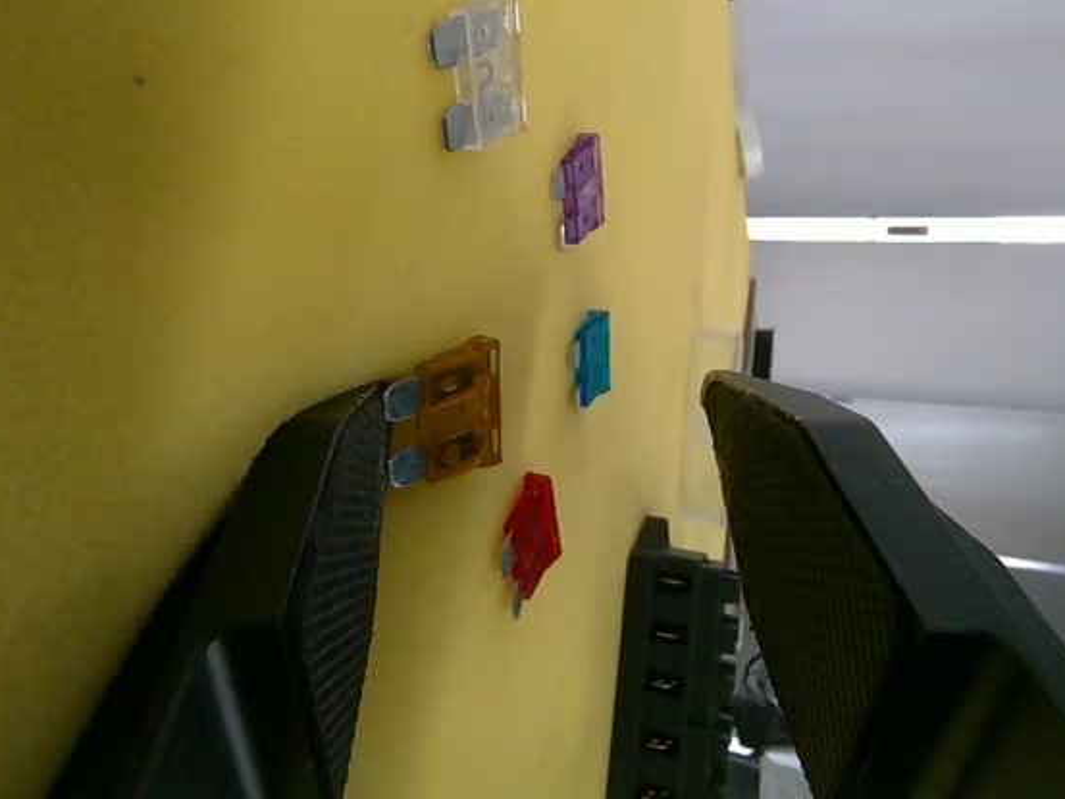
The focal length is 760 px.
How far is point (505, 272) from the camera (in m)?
0.12
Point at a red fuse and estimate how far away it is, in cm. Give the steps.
Pixel: (534, 540)
Edges: (527, 600), (539, 474)
Size in the image = sqrt((539 - 527)**2 + (600 - 474)**2) = 127 px
Physical size ~ 2.2 cm
Depth = focal length * physical size / size in the image = 760 * 2.2 / 127 = 13.2 cm
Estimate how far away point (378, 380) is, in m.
0.09
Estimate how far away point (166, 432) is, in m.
0.06
